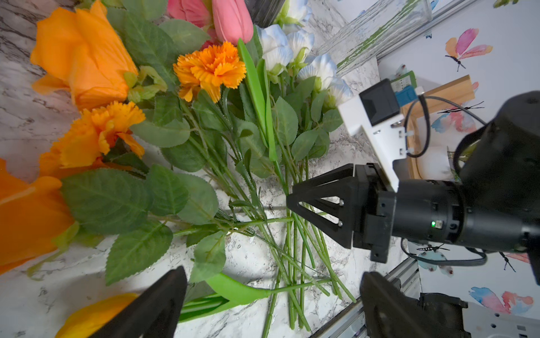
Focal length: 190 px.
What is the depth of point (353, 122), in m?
0.157
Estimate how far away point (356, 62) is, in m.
0.399
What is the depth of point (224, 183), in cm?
21.1
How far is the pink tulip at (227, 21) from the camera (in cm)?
18.0
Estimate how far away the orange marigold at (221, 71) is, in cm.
17.3
